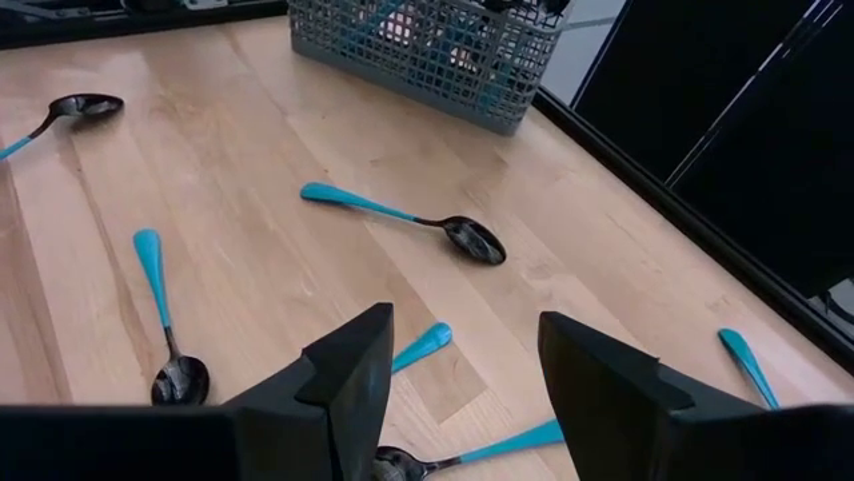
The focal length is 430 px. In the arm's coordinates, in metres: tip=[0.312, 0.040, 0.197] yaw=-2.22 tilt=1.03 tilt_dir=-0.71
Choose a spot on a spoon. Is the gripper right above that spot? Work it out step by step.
Spoon: pixel (473, 238)
Going straight down, the gripper lands at: (410, 475)
Gap right in the picture: about 0.049 m
Gap up in the picture: about 0.193 m
Picture right, in the arm's axes = (cos(yaw), sin(yaw)) = (cos(-2.22), sin(-2.22)) = (-0.605, -0.797)
Picture up, in the arm's axes = (-sin(yaw), cos(yaw)) = (0.797, -0.605)
Move = gap right * picture right + gap up * picture up = 0.049 * (-0.605, -0.797) + 0.193 * (0.797, -0.605) = (0.124, -0.156) m
New position = tip + move = (0.312, 0.040) + (0.124, -0.156) = (0.436, -0.116) m
Length of the move = sqrt(0.124^2 + (-0.156)^2) = 0.199 m
Lined up (within 0.02 m)? 0.199 >= 0.02, so no
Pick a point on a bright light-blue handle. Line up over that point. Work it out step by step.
Bright light-blue handle: pixel (147, 238)
Going straight down, the gripper lands at: (410, 475)
Gap right in the picture: about -0.219 m
Gap up in the picture: about 0.161 m
Picture right, in the arm's axes = (cos(yaw), sin(yaw)) = (cos(-2.22), sin(-2.22)) = (-0.605, -0.797)
Picture up, in the arm's axes = (-sin(yaw), cos(yaw)) = (0.797, -0.605)
Move = gap right * picture right + gap up * picture up = -0.219 * (-0.605, -0.797) + 0.161 * (0.797, -0.605) = (0.261, 0.077) m
New position = tip + move = (0.312, 0.040) + (0.261, 0.077) = (0.573, 0.117) m
Length of the move = sqrt(0.261^2 + 0.077^2) = 0.272 m
Lined up already (within 0.02 m)? 0.272 >= 0.02, so no
